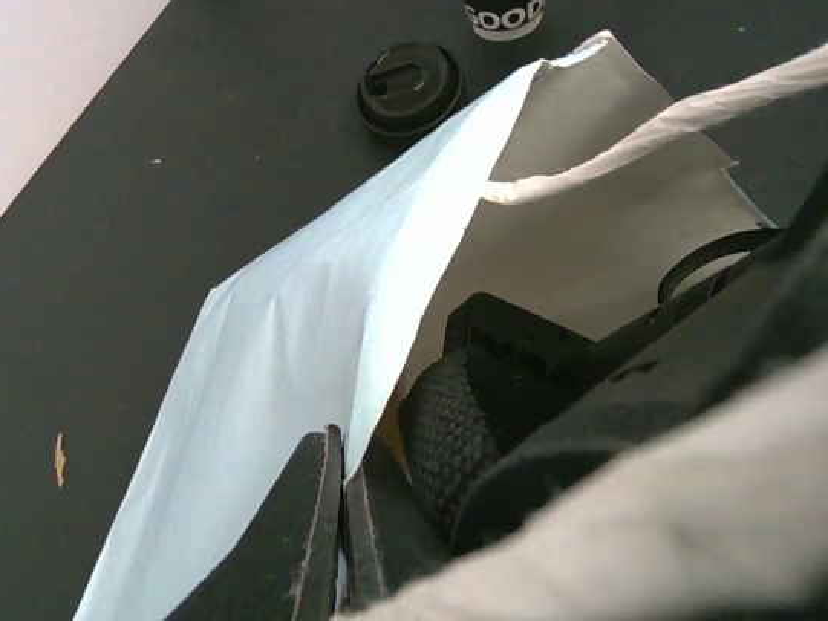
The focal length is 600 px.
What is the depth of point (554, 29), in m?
0.513
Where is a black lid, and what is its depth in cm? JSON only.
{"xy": [410, 89], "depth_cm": 46.4}
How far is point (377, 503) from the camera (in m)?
0.067
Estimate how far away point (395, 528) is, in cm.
6.2
